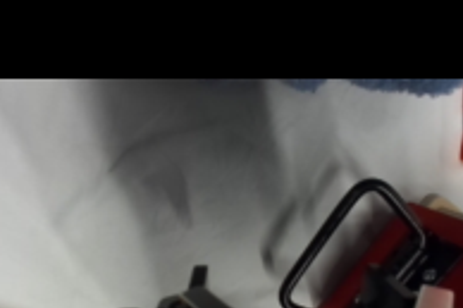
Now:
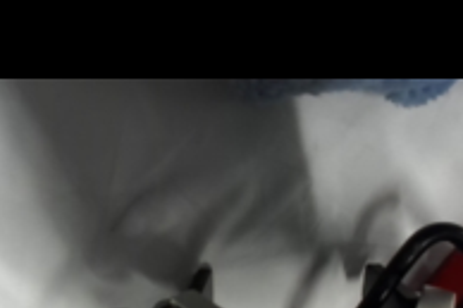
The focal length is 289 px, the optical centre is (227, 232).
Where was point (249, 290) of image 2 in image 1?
[233, 231]
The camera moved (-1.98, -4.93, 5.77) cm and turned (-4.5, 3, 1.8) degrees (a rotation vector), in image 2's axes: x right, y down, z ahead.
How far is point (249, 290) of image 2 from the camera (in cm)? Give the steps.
In image 1: (233, 231)
Lens distortion: small
Without the rotation = (233, 231) rotated by (4.5, -3, -1.8) degrees = (217, 208)
Disparity in y = 208 - 290 = -82 px
Pixels from centre = 208 - 232 = -24 px
Depth = (focal length * move down - pixels from centre * move ahead) / disparity = (289 * (-4.93) - (-24) * 5.77) / (-82) = (-1424.77 - (-138.48)) / (-82) = -1286.29 / (-82) = 15.7 cm
